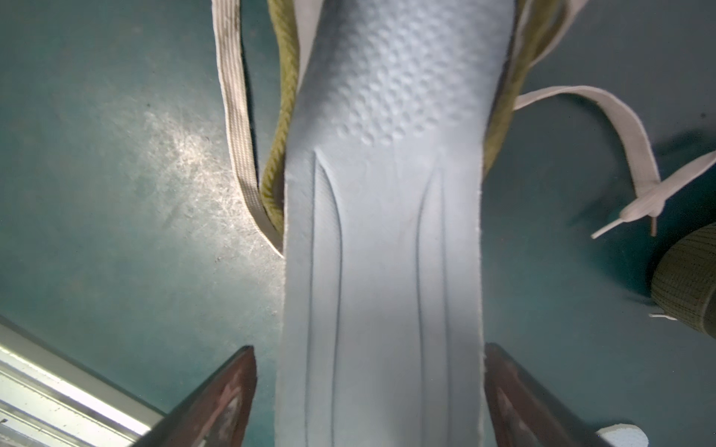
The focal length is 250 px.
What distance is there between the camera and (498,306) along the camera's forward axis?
7.49 inches

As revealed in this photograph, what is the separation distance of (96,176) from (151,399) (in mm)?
154

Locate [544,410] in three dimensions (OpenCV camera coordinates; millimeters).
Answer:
(50, 49, 69)

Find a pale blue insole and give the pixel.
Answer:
[383, 232]

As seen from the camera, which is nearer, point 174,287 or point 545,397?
point 545,397

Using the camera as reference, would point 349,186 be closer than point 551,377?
Yes

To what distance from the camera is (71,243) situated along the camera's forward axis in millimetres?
148

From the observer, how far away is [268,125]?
0.460 ft

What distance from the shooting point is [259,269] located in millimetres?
164

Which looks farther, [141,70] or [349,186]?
[141,70]

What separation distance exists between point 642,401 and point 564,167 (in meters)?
0.256

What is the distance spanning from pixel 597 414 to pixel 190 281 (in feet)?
1.222

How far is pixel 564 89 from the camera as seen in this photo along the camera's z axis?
146 mm

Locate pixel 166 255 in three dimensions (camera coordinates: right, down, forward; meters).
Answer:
(-0.120, 0.020, 0.155)

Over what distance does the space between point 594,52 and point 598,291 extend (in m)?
0.161

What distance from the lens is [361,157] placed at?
0.078 metres

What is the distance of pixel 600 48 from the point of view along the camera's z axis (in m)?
0.146

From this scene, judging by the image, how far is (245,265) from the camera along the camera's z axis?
16.2 cm
